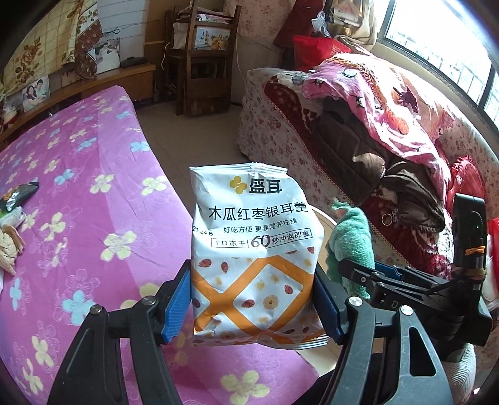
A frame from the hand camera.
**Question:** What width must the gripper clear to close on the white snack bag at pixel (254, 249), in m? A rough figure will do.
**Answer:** About 0.07 m

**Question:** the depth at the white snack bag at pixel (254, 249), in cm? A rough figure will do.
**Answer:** About 11 cm

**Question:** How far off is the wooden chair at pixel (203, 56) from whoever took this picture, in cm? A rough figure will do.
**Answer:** About 95 cm

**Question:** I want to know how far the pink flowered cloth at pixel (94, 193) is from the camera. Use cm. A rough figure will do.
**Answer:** About 19 cm

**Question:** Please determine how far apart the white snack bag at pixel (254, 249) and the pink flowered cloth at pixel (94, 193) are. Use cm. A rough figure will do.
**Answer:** About 23 cm

